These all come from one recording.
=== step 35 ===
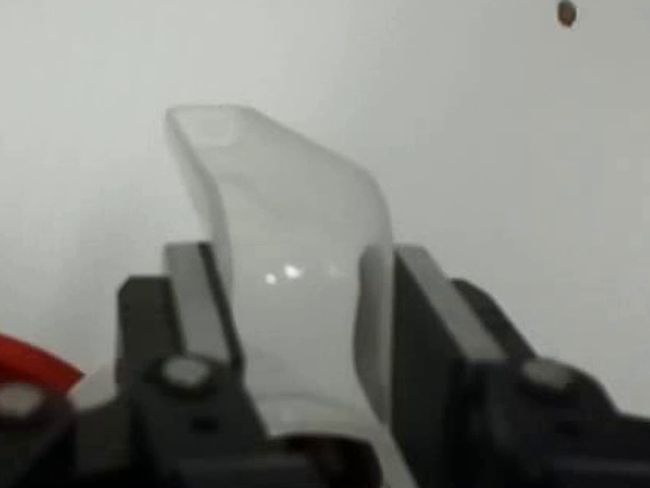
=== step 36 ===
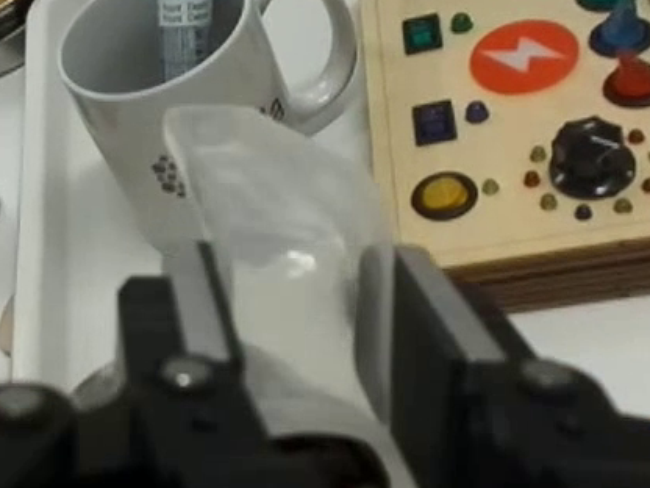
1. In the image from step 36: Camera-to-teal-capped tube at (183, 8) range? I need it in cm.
About 45.5 cm.
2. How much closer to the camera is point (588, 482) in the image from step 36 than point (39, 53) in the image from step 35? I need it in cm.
25.0 cm.
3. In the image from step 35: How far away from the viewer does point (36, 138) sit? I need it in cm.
About 36.0 cm.
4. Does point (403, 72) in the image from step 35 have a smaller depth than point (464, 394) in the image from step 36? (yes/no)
No.
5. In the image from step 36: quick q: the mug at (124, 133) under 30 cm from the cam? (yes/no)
No.
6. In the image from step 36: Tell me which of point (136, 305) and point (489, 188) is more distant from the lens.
Point (489, 188).
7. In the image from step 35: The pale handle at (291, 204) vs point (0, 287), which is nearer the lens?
The pale handle at (291, 204).
